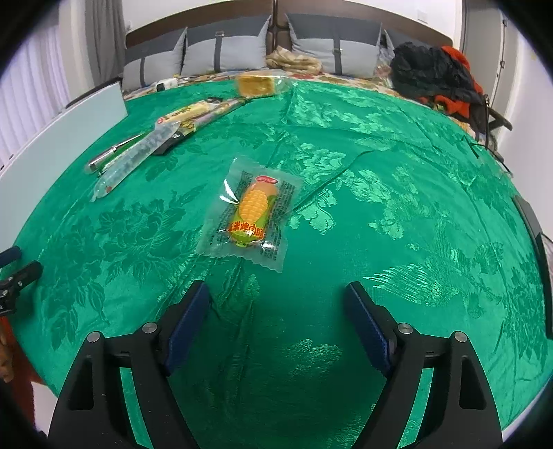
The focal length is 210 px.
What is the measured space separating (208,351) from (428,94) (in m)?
1.244

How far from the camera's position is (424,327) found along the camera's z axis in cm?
9.6

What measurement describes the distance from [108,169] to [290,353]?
0.246m

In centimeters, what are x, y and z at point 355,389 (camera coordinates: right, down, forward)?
(4.2, 8.2, 8.0)

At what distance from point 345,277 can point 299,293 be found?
0.030 m

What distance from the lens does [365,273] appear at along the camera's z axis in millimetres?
123

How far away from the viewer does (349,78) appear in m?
0.903

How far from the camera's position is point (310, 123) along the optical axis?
261 mm

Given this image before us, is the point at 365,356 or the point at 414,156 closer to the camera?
the point at 365,356

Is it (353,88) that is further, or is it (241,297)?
(353,88)

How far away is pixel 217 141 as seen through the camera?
0.233m

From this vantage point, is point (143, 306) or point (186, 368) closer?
point (186, 368)

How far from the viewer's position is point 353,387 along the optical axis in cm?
8.1

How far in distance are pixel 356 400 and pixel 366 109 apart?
41.6cm

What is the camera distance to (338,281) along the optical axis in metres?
0.120

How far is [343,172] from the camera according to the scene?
7.43 inches

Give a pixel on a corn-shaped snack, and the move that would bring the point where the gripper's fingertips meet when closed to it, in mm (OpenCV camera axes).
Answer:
[254,211], offset (-13, -47, -1)

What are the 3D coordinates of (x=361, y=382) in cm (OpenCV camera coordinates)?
(4.5, 7.9, 8.2)

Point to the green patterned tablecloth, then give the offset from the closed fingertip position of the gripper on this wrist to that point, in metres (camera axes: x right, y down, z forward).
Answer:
(397, 214), offset (0.101, -0.048, 0.025)
